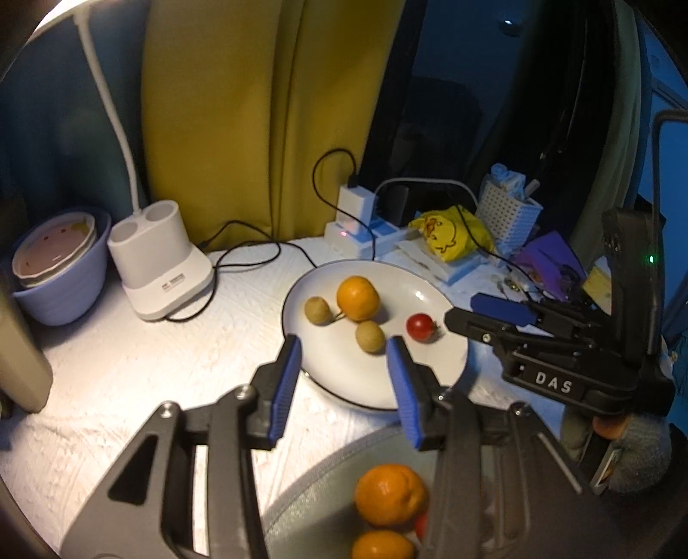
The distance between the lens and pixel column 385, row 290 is 297 millimetres.
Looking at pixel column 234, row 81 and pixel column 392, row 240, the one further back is pixel column 392, row 240.
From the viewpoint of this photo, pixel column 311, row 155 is 289 millimetres away.
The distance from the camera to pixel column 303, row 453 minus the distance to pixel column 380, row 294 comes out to -136 millimetres.
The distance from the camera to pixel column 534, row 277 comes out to 356 millimetres.
